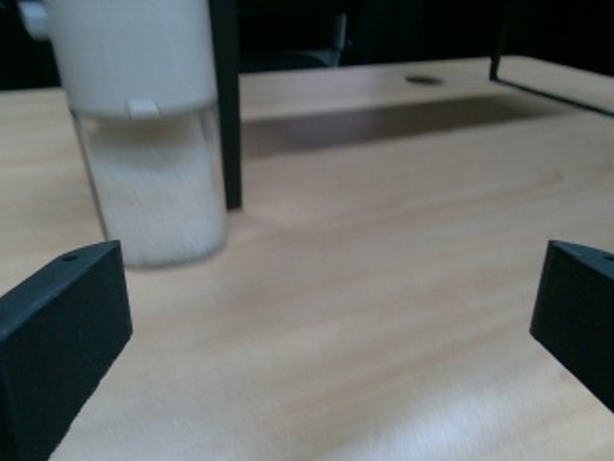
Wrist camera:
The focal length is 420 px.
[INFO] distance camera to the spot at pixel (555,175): 38 cm
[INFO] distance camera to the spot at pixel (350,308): 23 cm
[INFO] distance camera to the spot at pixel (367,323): 22 cm
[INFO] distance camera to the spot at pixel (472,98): 58 cm
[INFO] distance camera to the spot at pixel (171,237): 25 cm
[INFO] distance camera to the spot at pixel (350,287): 24 cm
